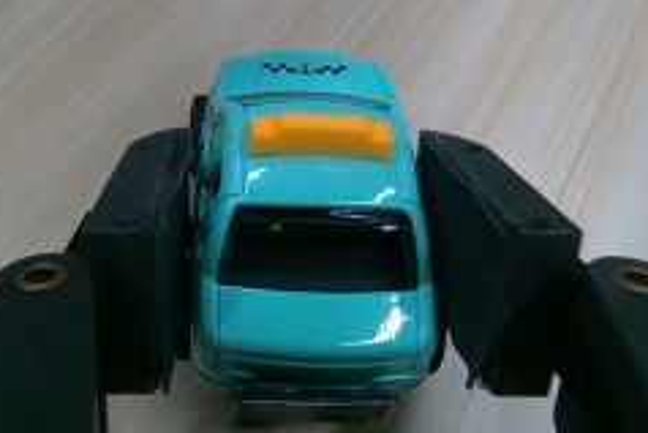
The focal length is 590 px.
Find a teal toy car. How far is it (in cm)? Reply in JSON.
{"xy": [311, 232], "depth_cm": 7.5}
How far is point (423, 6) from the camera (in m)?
0.152
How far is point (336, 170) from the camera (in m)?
0.078
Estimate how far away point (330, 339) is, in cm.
7.1
